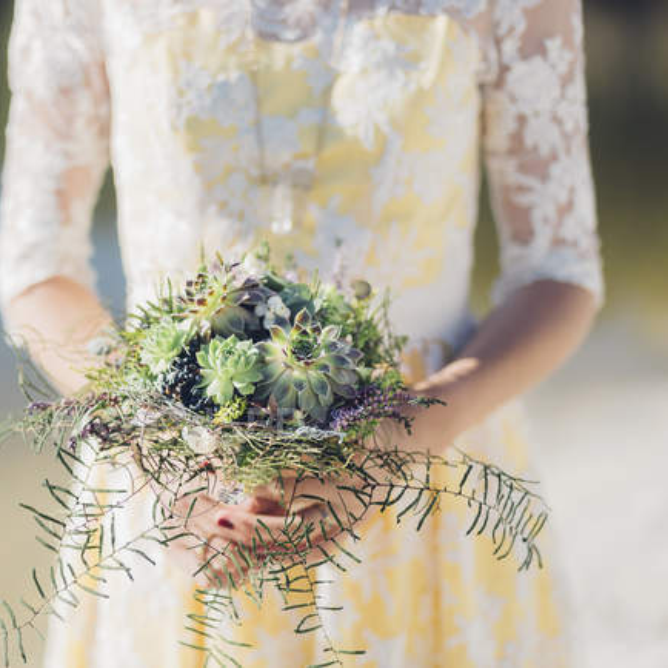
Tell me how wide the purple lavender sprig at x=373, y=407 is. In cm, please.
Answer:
The purple lavender sprig at x=373, y=407: about 2.3 cm.
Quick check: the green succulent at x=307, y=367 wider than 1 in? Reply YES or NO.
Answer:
YES
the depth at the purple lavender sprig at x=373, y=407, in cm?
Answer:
Its depth is about 88.0 cm.
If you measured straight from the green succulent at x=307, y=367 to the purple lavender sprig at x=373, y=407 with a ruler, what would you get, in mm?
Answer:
My estimate is 55 mm.
